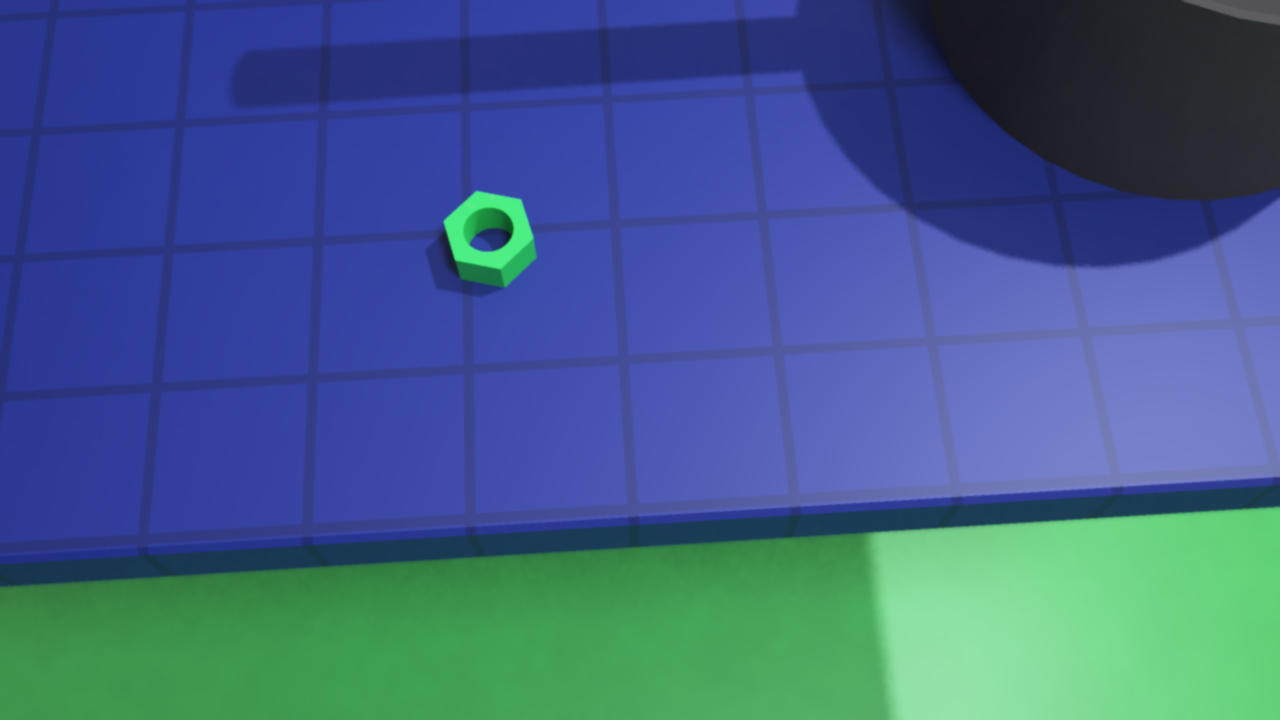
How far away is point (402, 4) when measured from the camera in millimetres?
473

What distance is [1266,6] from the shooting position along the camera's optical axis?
46.5 cm

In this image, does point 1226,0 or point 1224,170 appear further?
point 1226,0

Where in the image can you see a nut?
[484,218]

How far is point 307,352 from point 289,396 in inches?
0.62

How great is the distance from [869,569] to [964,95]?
709 millimetres

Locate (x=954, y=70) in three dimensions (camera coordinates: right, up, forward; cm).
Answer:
(11.0, 10.1, 45.9)

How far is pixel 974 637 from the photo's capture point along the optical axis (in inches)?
42.70

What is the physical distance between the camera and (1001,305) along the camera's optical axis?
424 millimetres

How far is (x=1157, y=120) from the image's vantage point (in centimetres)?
40.2

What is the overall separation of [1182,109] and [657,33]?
0.177m

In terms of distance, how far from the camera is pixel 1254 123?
1.295 feet

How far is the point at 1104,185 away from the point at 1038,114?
36 millimetres

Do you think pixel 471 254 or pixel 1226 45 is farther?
pixel 471 254

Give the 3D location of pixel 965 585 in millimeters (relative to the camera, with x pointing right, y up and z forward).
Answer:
(273, -189, 1102)

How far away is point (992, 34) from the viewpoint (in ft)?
1.390

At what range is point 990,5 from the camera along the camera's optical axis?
1.367 feet

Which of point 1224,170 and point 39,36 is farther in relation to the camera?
point 39,36
